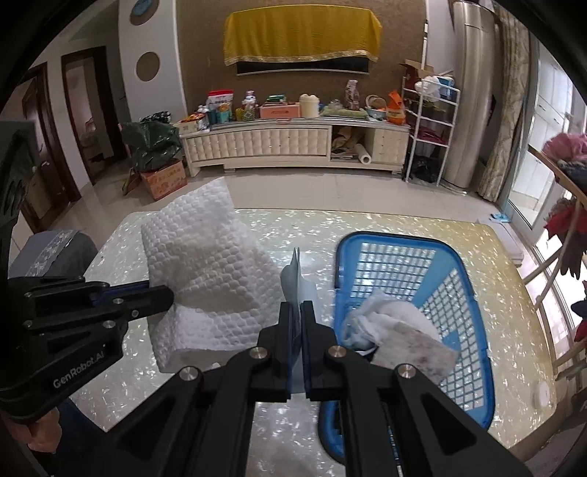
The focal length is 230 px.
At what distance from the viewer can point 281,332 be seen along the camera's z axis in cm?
9.2

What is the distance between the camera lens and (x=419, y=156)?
1.525 metres

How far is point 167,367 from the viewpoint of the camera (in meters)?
0.122

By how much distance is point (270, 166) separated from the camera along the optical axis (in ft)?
5.221

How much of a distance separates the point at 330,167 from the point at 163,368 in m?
1.705

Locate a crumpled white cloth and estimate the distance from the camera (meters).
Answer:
(396, 326), 0.215 meters

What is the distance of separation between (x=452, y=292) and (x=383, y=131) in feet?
4.819

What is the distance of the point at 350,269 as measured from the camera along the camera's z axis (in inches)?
11.91

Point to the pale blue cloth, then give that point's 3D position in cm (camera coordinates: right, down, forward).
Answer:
(293,275), at (-0.1, 1.5, 13.2)

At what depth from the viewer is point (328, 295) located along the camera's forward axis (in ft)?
1.182

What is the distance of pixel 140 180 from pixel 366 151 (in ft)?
6.677

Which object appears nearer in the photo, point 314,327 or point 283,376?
point 283,376

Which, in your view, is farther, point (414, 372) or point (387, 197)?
point (387, 197)

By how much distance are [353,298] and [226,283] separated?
24.9 cm

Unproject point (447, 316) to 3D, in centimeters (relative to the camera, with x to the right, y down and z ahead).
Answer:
(19.4, 8.6, 23.1)

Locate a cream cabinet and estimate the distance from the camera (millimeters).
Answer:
(286, 143), 1467 millimeters

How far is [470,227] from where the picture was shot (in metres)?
0.472

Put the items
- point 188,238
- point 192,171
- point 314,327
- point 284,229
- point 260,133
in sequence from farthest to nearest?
1. point 192,171
2. point 260,133
3. point 284,229
4. point 188,238
5. point 314,327

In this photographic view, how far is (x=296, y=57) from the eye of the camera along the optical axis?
46.99 inches

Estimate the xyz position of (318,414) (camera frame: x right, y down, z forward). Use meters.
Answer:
(0.029, 0.208, 0.228)

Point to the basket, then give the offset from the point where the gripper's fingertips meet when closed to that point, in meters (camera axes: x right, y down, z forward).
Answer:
(388, 236), offset (0.117, -0.052, 0.137)
